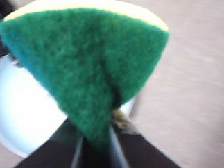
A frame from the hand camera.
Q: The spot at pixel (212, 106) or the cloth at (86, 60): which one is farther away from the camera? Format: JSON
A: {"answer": "spot at pixel (212, 106)"}
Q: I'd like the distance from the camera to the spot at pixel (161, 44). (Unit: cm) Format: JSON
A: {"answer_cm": 10.4}
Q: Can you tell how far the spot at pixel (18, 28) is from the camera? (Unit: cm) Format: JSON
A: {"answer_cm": 8.9}
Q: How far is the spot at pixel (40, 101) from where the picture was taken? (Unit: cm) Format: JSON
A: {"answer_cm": 45.4}
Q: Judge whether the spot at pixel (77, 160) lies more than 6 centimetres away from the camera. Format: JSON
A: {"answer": true}
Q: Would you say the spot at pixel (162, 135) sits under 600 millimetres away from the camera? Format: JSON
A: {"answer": true}
